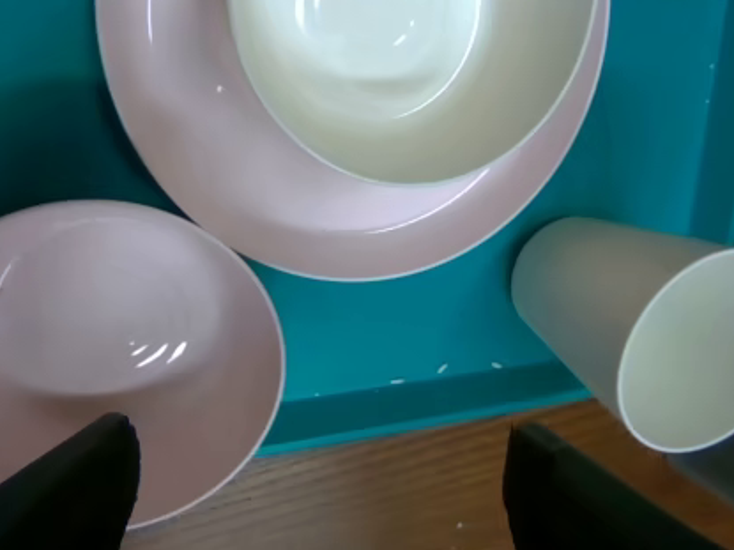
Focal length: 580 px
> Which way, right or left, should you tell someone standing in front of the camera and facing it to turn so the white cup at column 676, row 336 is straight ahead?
left
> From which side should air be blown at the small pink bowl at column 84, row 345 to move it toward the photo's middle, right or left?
left
